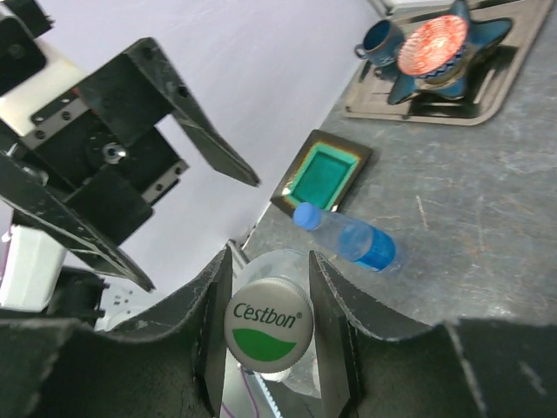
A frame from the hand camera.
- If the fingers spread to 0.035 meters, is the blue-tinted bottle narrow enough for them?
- nope
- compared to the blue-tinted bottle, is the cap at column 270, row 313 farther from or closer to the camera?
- closer
